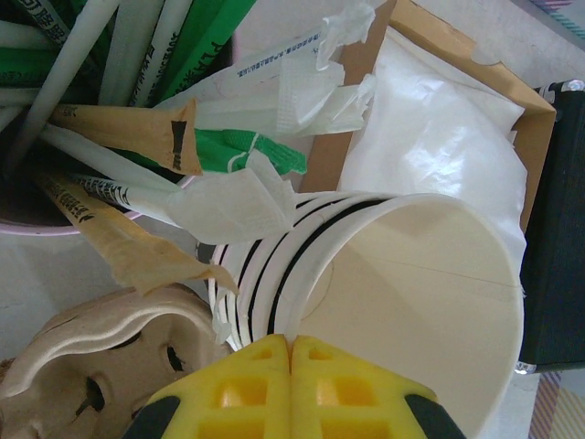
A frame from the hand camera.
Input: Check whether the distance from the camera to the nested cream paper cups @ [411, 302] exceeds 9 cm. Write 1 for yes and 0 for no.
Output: 1
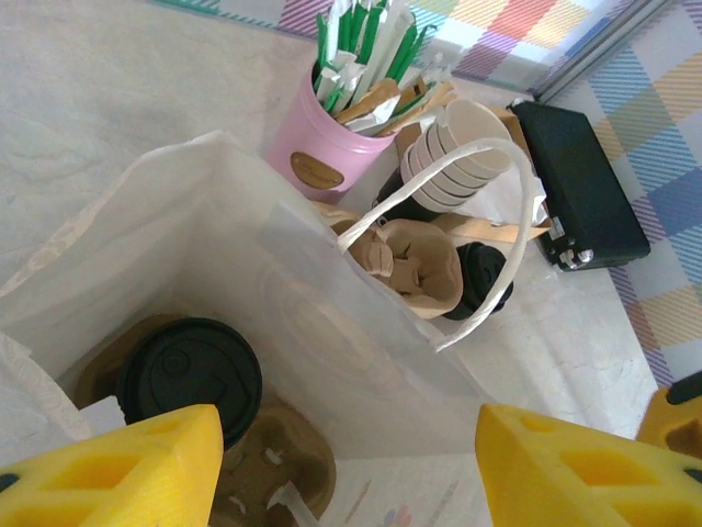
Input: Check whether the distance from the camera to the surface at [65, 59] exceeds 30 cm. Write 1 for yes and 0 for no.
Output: 1
